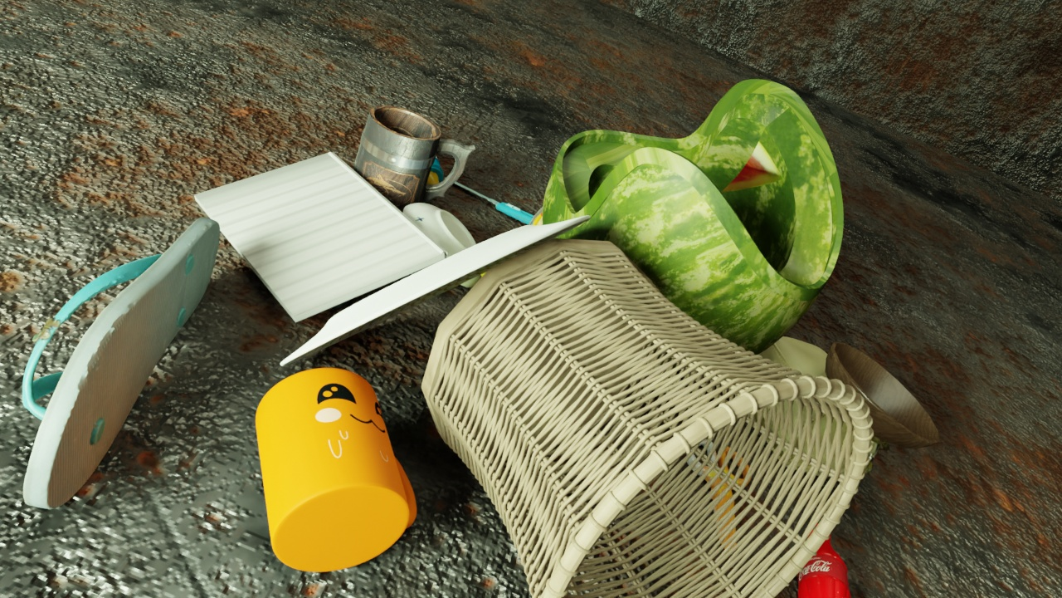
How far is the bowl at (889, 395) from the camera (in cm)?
67.1
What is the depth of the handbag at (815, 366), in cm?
73.8
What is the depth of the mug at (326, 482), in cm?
47.7
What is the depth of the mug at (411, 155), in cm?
79.7
